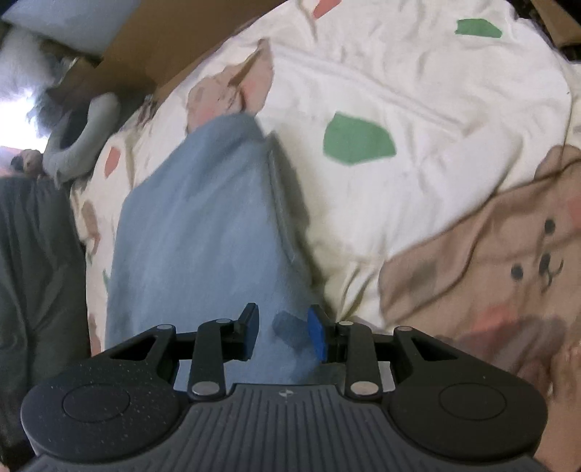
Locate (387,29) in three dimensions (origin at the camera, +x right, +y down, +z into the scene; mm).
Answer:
(116, -250, 218)

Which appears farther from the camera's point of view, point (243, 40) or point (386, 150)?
point (243, 40)

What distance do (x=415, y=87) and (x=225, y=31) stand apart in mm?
510

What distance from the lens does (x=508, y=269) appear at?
13.4cm

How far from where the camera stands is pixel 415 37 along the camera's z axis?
0.197 meters

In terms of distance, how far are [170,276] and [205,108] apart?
0.287m

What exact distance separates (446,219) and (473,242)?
0.99 inches

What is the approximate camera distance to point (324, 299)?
0.207 metres

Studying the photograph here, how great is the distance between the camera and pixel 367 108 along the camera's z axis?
220 mm

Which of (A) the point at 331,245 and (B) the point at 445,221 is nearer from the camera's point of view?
(B) the point at 445,221

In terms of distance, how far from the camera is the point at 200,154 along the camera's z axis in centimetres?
24.9

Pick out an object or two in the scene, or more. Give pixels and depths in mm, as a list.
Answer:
- grey sleeve (87,138): 507 mm
- bedsheet (418,91): 192 mm

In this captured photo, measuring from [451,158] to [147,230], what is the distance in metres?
0.306

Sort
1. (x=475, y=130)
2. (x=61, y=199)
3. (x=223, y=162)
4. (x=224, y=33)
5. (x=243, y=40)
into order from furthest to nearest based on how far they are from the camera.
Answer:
(x=61, y=199)
(x=224, y=33)
(x=243, y=40)
(x=223, y=162)
(x=475, y=130)

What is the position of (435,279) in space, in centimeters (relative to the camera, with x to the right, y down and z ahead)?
(10.0, 2.2, 16.2)

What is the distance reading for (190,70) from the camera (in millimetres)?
534

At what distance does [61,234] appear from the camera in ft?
1.849

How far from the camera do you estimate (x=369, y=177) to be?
0.210 meters
